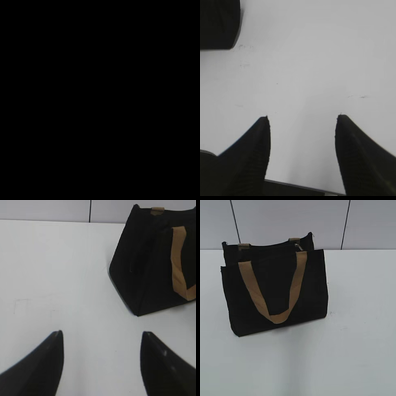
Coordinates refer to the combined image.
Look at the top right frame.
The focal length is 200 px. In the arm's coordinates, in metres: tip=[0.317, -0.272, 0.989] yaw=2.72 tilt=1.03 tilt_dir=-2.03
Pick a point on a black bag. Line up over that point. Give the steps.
Black bag: at (205, 24)
Spot straight below the gripper: (294, 189)
Gap right in the picture ≈ -0.177 m
Gap up in the picture ≈ 0.283 m
Picture right, in the arm's axes = (cos(yaw), sin(yaw)) = (cos(2.72), sin(2.72)) = (-0.912, 0.409)
Picture up, in the arm's axes = (-sin(yaw), cos(yaw)) = (-0.409, -0.912)
Move = gap right × picture right + gap up × picture up = -0.177 × (-0.912, 0.409) + 0.283 × (-0.409, -0.912) = (0.046, -0.330) m
Target = tip + move = (0.317, -0.272) + (0.046, -0.330) = (0.363, -0.602) m
Distance to move = √(0.046² + (-0.330)²) = 0.333 m
Lined up already (within 0.02 m)? 0.333 ≥ 0.02, so no
